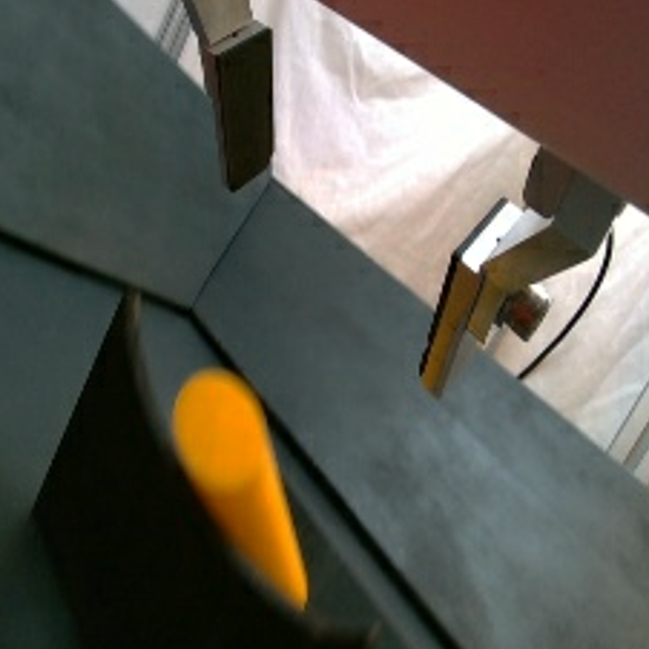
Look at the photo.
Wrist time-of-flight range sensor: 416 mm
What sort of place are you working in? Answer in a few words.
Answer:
Inside a grey-walled bin
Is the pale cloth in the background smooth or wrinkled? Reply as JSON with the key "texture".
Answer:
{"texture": "wrinkled"}
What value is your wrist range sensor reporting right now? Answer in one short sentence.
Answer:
My wrist range sensor reads 416 mm.
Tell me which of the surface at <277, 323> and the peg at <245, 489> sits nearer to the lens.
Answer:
the peg at <245, 489>
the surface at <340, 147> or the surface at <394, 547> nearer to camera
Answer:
the surface at <394, 547>
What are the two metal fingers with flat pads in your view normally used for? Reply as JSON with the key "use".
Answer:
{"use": "gripping and holding objects"}
